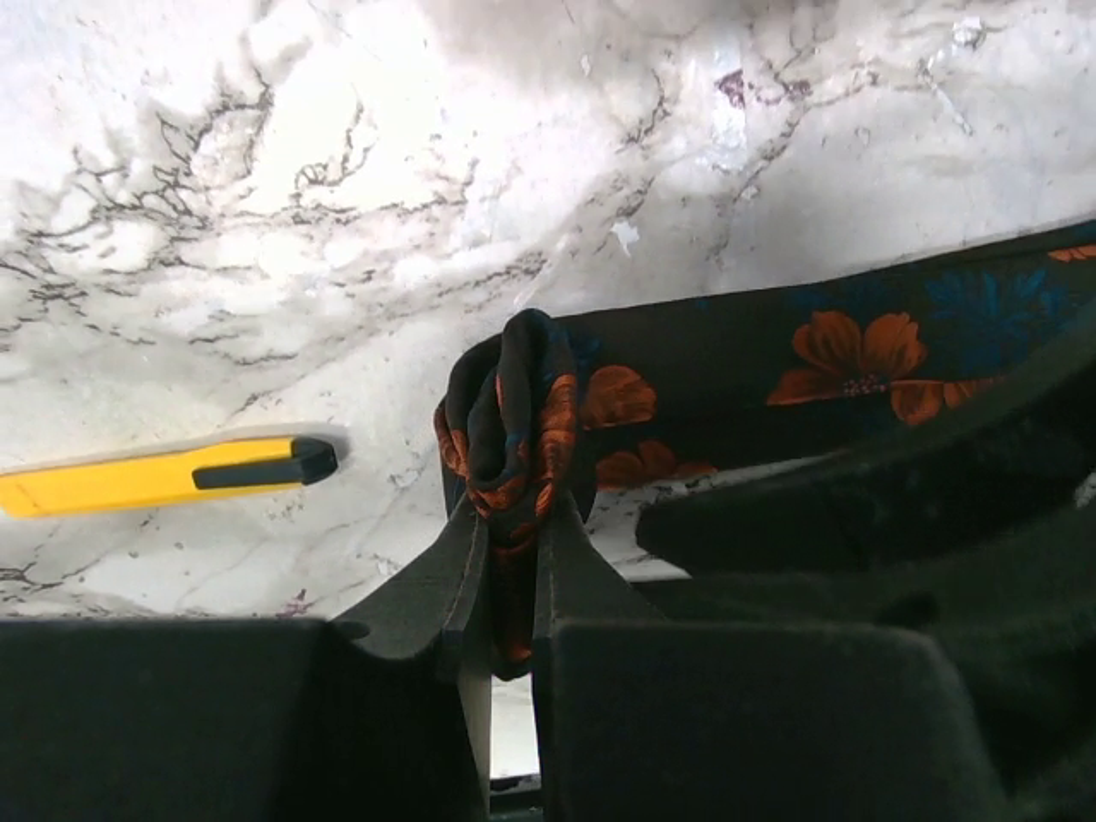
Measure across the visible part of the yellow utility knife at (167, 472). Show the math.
Real size ≈ 1.4 cm
Edges: (165, 455), (171, 502)
Size in pixels = √((171 - 165)² + (502 - 455)²) = 47 px
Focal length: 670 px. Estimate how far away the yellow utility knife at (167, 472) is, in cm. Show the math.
Distance from the camera = focal length × real size / size in pixels = 670 × 1.4 / 47 = 20.0 cm
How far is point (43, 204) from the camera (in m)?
0.18
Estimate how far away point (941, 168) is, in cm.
18.0
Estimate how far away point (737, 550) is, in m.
0.17
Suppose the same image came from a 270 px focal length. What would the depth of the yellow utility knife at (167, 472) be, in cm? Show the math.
Distance from the camera = focal length × real size / size in pixels = 270 × 1.4 / 47 = 8.0 cm
